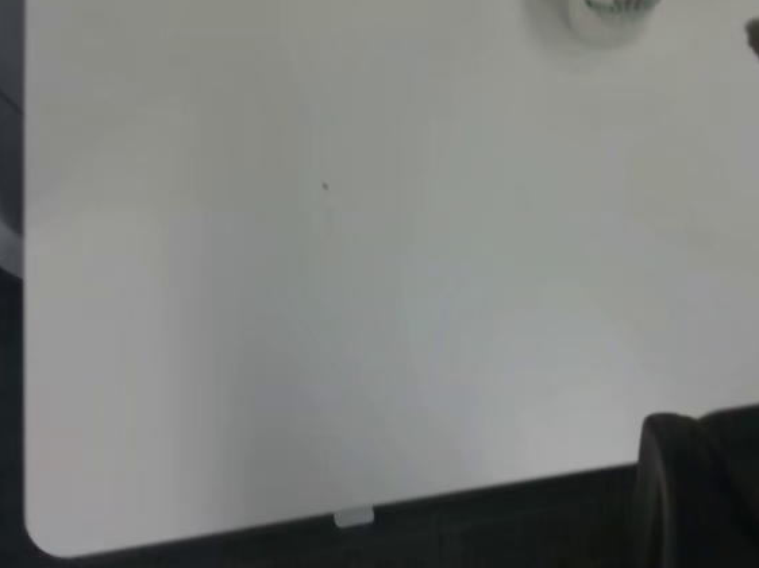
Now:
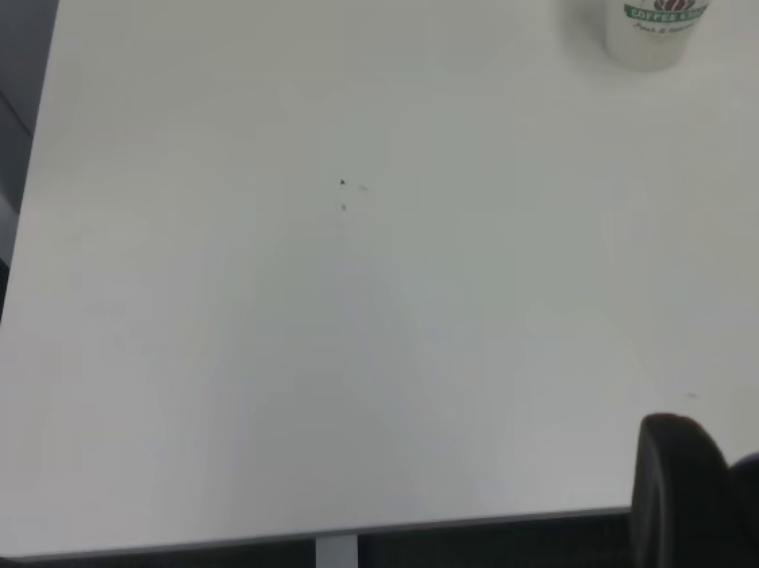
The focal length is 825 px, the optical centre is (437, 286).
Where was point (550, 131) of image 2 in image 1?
[520, 121]
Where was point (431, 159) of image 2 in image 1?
[409, 160]
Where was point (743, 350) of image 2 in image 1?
[705, 327]
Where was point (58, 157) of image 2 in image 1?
[54, 187]
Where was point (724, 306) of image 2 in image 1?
[688, 287]
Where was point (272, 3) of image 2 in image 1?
[235, 0]
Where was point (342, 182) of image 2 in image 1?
[327, 191]
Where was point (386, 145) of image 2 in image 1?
[365, 148]
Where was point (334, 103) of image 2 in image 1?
[310, 107]
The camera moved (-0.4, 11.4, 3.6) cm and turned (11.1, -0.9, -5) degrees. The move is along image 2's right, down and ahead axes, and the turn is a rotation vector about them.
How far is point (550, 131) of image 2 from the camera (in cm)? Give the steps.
Same point in image 1: (520, 121)
Lens distortion: small
With the camera's turn undone = (520, 121) rotated by (-11.1, 0.9, 5) degrees = (538, 291)
Disparity in y = 291 - 131 = 160 px
Pixels from centre = 291 - 286 = 5 px
Depth = (focal length * move down - pixels from centre * move ahead) / disparity = (825 * 11.4 - 5 * 3.6) / 160 = (9405 - 18) / 160 = 9387 / 160 = 58.7 cm
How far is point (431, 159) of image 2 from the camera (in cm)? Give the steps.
Same point in image 1: (409, 160)
Lens distortion: small
With the camera's turn undone = (409, 160) rotated by (-11.1, 0.9, 5) degrees = (426, 319)
Disparity in y = 319 - 159 = 160 px
Pixels from centre = 319 - 286 = 33 px
Depth = (focal length * move down - pixels from centre * move ahead) / disparity = (825 * 11.4 - 33 * 3.6) / 160 = (9405 - 118.8) / 160 = 9286.2 / 160 = 58.0 cm
